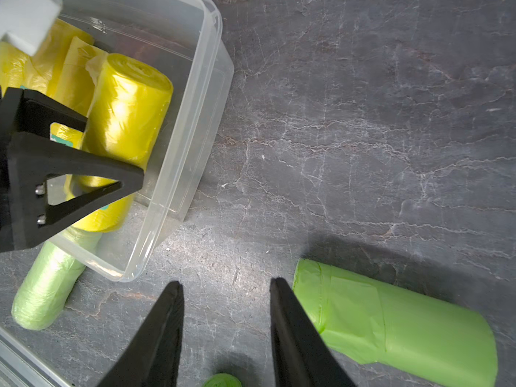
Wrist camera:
[request] What's the remaining forward stroke to the green roll located at (x=402, y=324)?
(a) 2.4 cm
(b) 14.7 cm
(c) 8.0 cm
(d) 4.4 cm
[reply] d
[request] Is it a move to the right to line the TCP up with the green roll located at (x=402, y=324)?
(a) No
(b) Yes
[reply] b
